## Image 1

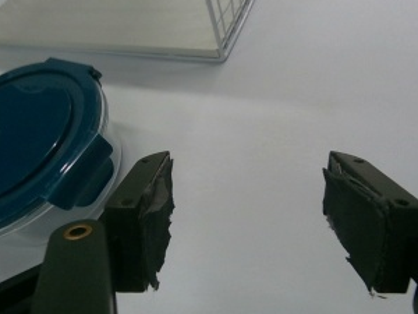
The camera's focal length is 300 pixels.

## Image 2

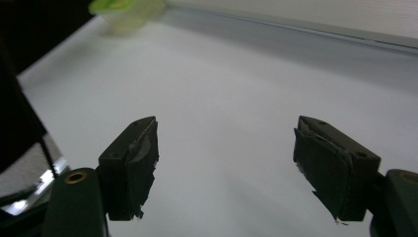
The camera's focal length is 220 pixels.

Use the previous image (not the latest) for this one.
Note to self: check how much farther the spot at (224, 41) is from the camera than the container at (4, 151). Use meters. approx. 0.099 m
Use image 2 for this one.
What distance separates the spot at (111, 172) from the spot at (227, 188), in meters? approx. 0.134 m
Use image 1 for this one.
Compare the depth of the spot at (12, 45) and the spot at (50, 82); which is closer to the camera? the spot at (50, 82)
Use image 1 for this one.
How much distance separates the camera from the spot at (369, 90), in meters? approx. 0.247 m
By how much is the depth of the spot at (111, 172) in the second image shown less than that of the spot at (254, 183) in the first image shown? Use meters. 0.158 m
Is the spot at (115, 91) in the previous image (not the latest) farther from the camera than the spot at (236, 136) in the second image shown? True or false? true
